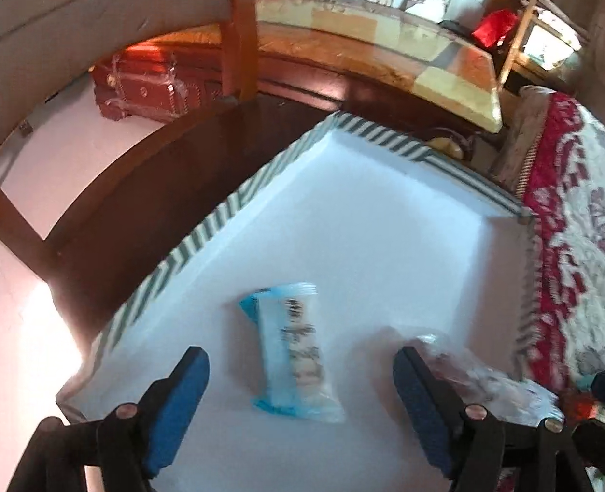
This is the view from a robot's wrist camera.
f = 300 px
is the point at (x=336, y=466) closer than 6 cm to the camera Nope.
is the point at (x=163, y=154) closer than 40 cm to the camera Yep.
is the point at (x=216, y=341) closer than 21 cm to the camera Yep.
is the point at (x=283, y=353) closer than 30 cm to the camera Yep.
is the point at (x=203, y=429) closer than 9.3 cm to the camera Nope.
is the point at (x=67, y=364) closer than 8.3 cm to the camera Nope.
